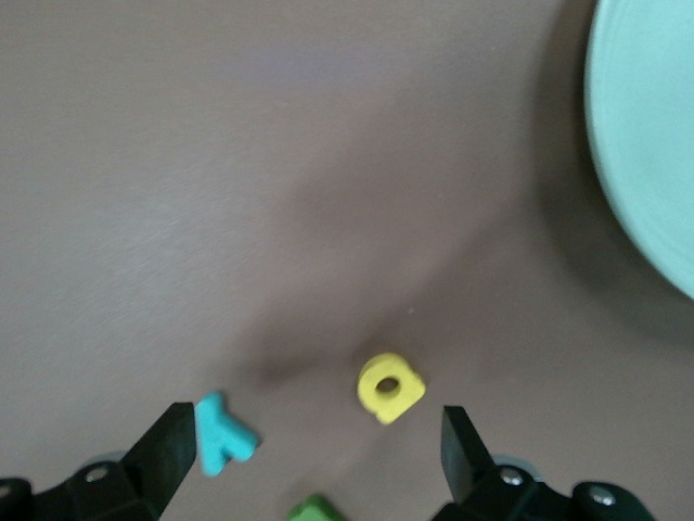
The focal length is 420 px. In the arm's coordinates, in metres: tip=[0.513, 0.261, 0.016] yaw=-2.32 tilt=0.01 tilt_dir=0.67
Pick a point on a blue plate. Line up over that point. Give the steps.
Blue plate: at (640, 71)
Where the gripper would land: (325, 391)
Error right in the image ≈ 0.127 m
Error up in the image ≈ 0.132 m
Image right, in the arm's axes = (cos(yaw), sin(yaw)) = (cos(-2.32), sin(-2.32)) = (-0.681, -0.732)
Image up, in the arm's axes = (-sin(yaw), cos(yaw)) = (0.732, -0.681)
Move = error right · image right + error up · image up = 0.127 · (-0.681, -0.732) + 0.132 · (0.732, -0.681) = (0.010, -0.183) m
New position = tip + move = (0.513, 0.261) + (0.010, -0.183) = (0.523, 0.078) m
Length of the move = √(0.010² + (-0.183)²) = 0.183 m
Already lined up (within 0.02 m)? 0.183 ≥ 0.02, so no
